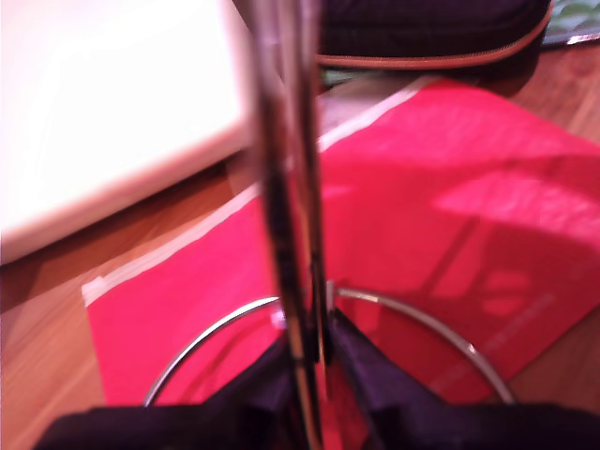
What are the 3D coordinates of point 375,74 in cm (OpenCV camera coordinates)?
(5.0, -11.2, 30.5)

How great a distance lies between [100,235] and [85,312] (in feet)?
0.199

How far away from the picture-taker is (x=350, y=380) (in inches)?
3.57

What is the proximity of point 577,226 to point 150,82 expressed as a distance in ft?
0.767

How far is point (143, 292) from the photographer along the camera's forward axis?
0.231 metres

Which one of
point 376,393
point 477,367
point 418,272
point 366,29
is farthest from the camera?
point 366,29

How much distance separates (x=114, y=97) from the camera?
247 mm

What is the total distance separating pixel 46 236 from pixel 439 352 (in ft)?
0.737

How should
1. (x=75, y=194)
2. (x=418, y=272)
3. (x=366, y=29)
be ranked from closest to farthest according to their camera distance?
(x=418, y=272) → (x=75, y=194) → (x=366, y=29)

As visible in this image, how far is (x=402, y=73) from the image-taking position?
296 mm

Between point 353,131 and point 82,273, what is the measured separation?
7.49 inches

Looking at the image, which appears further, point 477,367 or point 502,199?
point 502,199

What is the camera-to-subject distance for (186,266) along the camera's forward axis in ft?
0.770

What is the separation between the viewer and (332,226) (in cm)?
22.2

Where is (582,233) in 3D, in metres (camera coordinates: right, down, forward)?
(0.116, 0.002, 0.180)

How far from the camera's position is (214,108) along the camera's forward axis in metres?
0.242

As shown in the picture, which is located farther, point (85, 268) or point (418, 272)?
point (85, 268)

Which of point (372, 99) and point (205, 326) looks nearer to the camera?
point (205, 326)

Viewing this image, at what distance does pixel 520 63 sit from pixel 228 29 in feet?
0.589

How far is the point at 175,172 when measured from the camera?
0.249 metres

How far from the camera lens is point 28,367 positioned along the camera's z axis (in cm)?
22.4

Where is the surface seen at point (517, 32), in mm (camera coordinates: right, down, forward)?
(119, -111, 240)

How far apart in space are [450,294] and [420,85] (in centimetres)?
16.1
